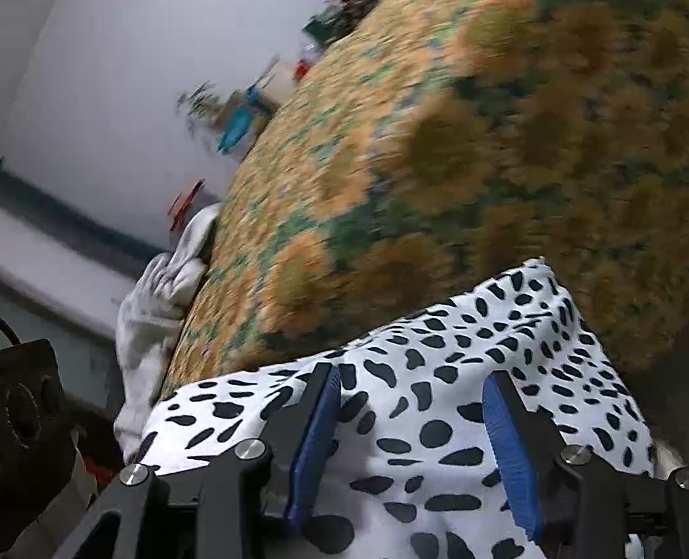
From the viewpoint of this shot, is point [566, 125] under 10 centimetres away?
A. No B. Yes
A.
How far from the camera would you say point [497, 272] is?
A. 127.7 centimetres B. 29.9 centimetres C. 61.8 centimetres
B.
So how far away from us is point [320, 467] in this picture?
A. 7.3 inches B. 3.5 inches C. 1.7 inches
B.
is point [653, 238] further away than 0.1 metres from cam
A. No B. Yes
B.
